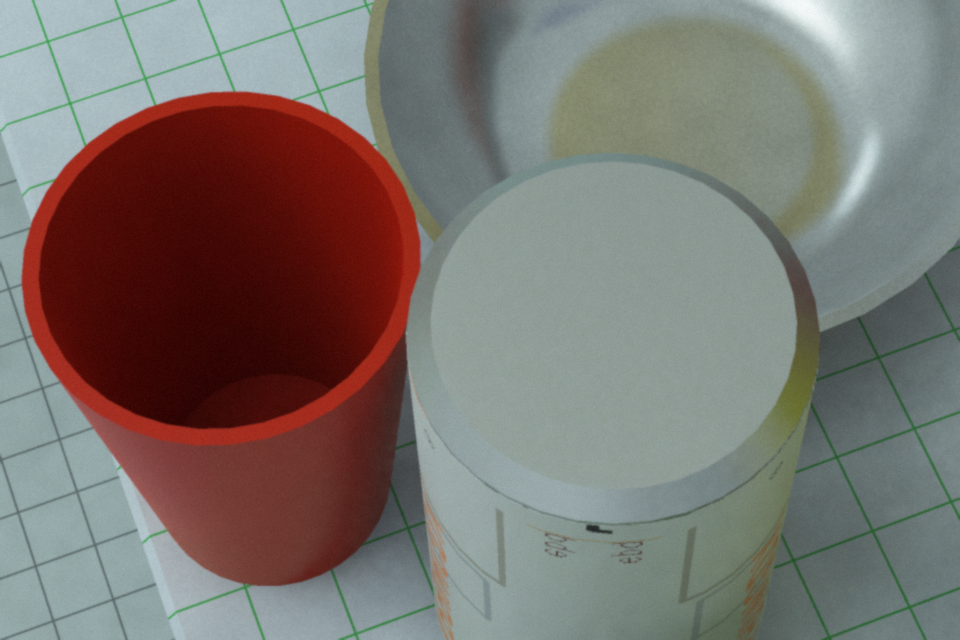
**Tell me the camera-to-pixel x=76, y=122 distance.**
It's roughly 0.564 m from the lens.

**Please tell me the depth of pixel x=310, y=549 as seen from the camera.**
About 0.495 m.

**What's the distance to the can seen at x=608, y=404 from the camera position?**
0.397 m.

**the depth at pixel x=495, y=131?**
Maybe 0.553 m.

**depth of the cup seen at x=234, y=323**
The cup seen at x=234, y=323 sits about 0.513 m away.

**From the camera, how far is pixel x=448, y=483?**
It's about 0.413 m away.

